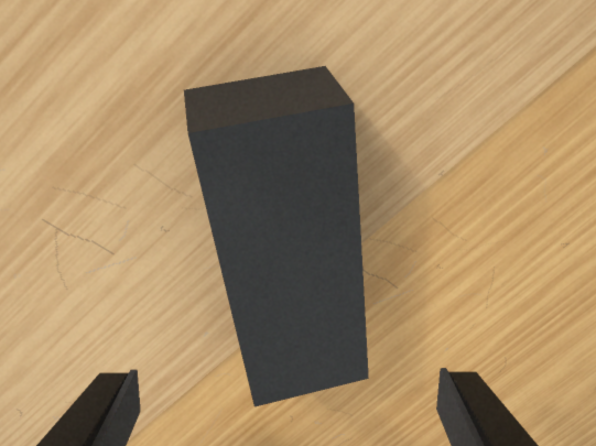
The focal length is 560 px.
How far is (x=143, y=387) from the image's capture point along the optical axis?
0.635 feet

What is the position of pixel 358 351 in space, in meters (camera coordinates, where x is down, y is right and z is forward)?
(0.039, 0.018, 0.167)

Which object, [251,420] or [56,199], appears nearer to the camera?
[56,199]

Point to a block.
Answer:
(285, 226)

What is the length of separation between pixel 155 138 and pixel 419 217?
0.280ft

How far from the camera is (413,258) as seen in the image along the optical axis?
0.188 m

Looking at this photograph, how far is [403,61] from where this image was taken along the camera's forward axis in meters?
0.147

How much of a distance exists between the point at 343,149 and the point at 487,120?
0.059 m

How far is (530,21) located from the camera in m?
0.148

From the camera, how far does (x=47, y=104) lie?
135 millimetres

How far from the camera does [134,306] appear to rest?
174mm

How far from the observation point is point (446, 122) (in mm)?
160

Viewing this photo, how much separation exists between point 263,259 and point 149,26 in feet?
0.202

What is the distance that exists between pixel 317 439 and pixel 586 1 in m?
0.187

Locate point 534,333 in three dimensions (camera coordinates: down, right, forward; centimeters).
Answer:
(4.5, 9.6, 22.4)

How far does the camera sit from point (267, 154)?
0.125 m
